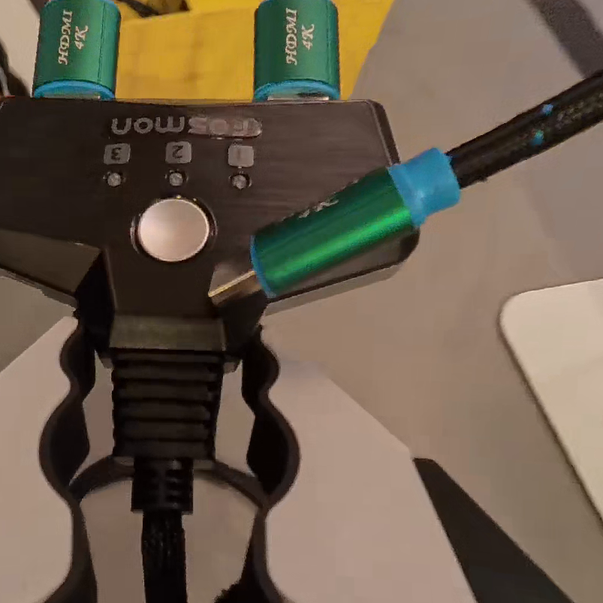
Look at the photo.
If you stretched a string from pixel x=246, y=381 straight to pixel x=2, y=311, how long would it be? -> They're about 31.3cm apart.
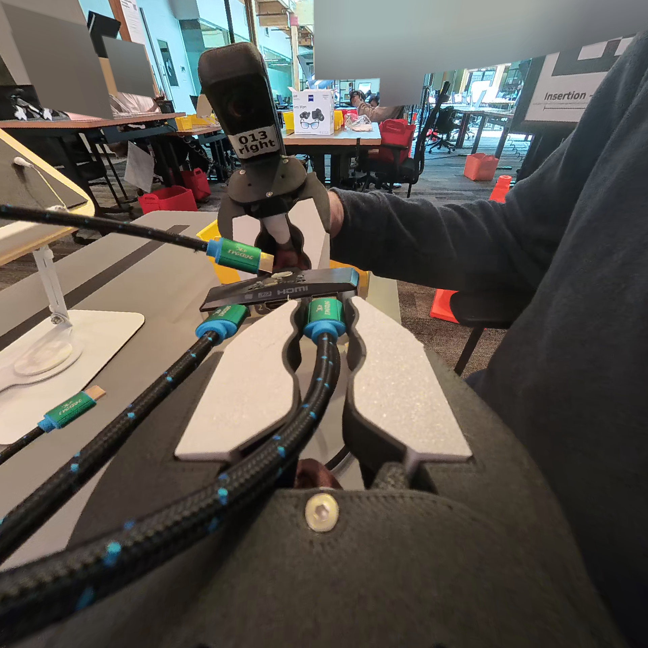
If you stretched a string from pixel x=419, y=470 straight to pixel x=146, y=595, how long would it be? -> They're about 5.2cm apart.
